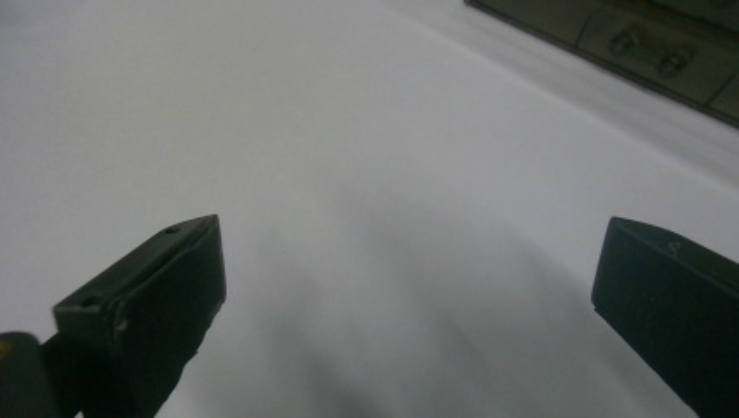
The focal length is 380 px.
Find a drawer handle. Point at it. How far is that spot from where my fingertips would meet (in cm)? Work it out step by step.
Where the fingertips would meet: pixel (398, 230), depth ≈ 11.2 cm
Drawer handle: pixel (668, 58), depth ≈ 18.6 cm
Forward = object depth - fingertip depth = 18.6 - 11.2 = 7.4 cm
Right of the fingertips ≈ 13.9 cm
Down from the fingertips ≈ -8.1 cm
Total distance = sqrt(forward^2 + right^2 + down^2) = sqrt(7.4^2 + 13.9^2 + (-8.1)^2) = 17.7 cm
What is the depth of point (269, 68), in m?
0.217
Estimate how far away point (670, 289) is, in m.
0.070
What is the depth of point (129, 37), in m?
0.239
